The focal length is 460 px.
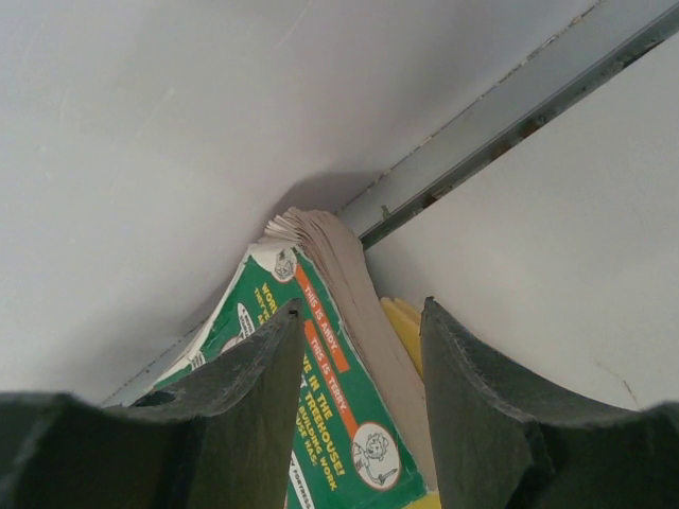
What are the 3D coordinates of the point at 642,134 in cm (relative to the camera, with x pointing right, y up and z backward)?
(10.2, 4.0, -14.6)

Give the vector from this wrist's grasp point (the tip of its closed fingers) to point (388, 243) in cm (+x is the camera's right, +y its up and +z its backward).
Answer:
(1.6, 2.2, -6.7)

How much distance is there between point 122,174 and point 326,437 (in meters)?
0.126

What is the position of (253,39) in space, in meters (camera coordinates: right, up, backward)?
(-0.025, 0.064, -0.136)

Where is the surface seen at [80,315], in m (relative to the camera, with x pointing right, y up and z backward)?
(-0.146, -0.034, -0.266)

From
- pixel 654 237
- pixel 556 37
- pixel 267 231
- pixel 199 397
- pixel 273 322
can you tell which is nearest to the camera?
pixel 199 397

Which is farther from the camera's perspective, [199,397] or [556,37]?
[556,37]

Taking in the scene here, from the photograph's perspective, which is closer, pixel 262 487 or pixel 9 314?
pixel 262 487

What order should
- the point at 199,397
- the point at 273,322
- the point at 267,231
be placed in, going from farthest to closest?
the point at 267,231 > the point at 273,322 > the point at 199,397

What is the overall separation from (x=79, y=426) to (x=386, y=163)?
0.206m

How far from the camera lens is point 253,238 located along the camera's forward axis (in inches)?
10.02

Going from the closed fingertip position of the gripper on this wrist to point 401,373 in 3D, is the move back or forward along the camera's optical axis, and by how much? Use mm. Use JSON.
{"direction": "forward", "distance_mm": 22}

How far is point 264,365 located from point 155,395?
22 millimetres

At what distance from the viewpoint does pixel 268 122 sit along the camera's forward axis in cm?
17.3

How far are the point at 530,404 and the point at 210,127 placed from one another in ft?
0.457

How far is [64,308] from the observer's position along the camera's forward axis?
24.9cm

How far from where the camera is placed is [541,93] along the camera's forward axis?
0.579 ft

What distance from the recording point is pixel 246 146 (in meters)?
0.181

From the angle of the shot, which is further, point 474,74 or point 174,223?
point 174,223

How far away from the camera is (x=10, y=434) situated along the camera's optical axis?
33 mm

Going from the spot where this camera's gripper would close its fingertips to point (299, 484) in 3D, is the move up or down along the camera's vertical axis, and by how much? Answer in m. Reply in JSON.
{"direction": "down", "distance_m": 0.079}

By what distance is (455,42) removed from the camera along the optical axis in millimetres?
166

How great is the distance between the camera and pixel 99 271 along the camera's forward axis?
22.9 centimetres

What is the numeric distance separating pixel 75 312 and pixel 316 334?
6.04 inches

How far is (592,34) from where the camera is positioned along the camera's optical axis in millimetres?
165

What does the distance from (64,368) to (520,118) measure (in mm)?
337

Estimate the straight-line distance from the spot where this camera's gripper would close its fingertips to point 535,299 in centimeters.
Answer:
6.9
